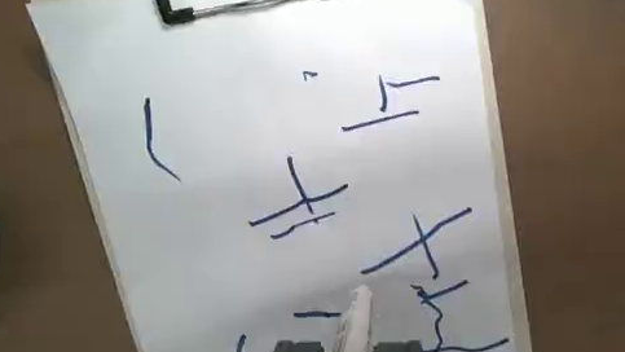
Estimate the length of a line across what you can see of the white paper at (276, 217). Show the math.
Real span: about 21.4 cm
Opposite edges: (106, 244), (494, 183)
Span in the image = sqrt((494 - 106)^2 + (244 - 183)^2) = 393 px
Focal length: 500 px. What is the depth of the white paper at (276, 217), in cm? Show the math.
Distance = focal length * real span / span in the image = 500 * 21.4 / 393 = 27.2 cm
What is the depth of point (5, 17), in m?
0.249
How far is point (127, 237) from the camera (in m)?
0.271
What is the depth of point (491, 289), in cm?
28.4
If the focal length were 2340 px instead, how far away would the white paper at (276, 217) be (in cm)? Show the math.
Distance = focal length * real span / span in the image = 2340 * 21.4 / 393 = 127.4 cm
